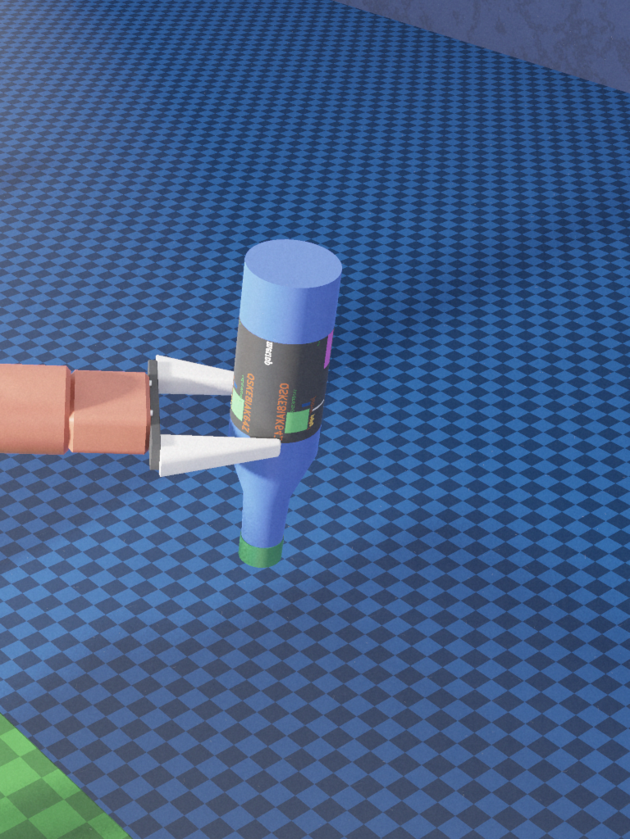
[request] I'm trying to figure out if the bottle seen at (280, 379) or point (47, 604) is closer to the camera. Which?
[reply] the bottle seen at (280, 379)
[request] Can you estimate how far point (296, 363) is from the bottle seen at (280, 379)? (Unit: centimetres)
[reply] 1.5 centimeters
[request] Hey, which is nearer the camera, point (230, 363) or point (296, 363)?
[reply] point (296, 363)
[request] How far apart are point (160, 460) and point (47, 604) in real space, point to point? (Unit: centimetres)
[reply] 152.9 centimeters
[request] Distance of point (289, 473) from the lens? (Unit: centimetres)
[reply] 109.4 centimeters
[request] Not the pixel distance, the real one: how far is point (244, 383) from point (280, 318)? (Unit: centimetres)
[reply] 6.0 centimeters
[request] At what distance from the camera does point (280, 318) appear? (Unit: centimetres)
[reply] 102.4 centimeters
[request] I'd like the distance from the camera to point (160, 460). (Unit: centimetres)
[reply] 104.7 centimeters
